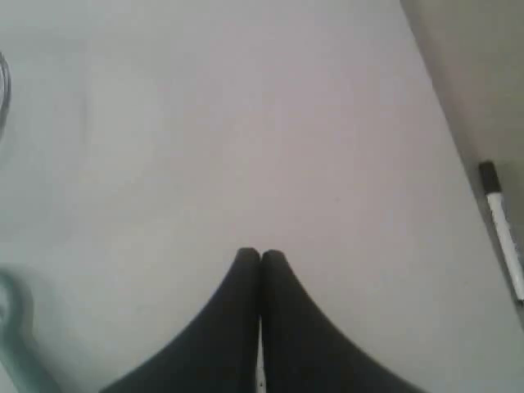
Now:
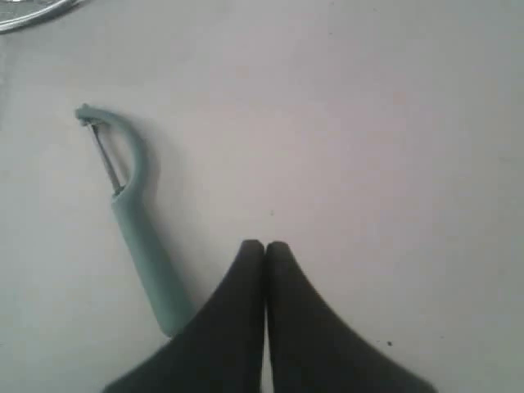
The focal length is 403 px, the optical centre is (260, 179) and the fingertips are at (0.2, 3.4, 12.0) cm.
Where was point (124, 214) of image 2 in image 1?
[3, 348]
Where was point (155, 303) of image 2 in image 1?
out of view
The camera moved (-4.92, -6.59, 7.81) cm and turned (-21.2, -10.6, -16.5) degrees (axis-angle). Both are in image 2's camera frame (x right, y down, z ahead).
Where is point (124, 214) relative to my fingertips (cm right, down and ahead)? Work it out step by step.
Match in image 1: (3, 348)
Lens distortion: small
With the camera's turn undone = (3, 348) rotated by (21.2, 10.6, 16.5) degrees = (95, 126)
Shift in y = 126 - 214 = -88 px
Pixels from centre = 126 - 179 = -53 px
Depth = (focal length · move down - pixels from centre · move ahead) / shift = (403 · (-6.59) - (-53) · 7.81) / (-88) = (-2655.77 - (-413.93)) / (-88) = -2241.84 / (-88) = 25.5 cm
Right of the camera = (x - centre x) · depth / focal length = (124 - 260) · 25.5 / 403 = -8.6 cm
Down from the camera = (y - centre y) · depth / focal length = (214 - 179) · 25.5 / 403 = 2.2 cm
Offset = (right, down, depth) - fingertips = (-8.6, 2.2, 25.5) - (0.2, 3.4, 12.0) = (-8.8, -1.2, 13.5) cm
Between the fingers? no
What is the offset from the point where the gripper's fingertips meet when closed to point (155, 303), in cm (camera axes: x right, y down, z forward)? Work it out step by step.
Match in image 1: out of view, so can't triangulate
Depth by eye ≈ 25.3 cm
Right of the camera = (x - centre x) · depth / focal length = (155 - 260) · 25.3 / 403 = -6.6 cm
Down from the camera = (y - centre y) · depth / focal length = (303 - 179) · 25.3 / 403 = 7.8 cm
Offset = (right, down, depth) - fingertips = (-6.6, 7.8, 25.3) - (0.2, 3.4, 12.0) = (-6.8, 4.4, 13.3) cm
Between the fingers? no
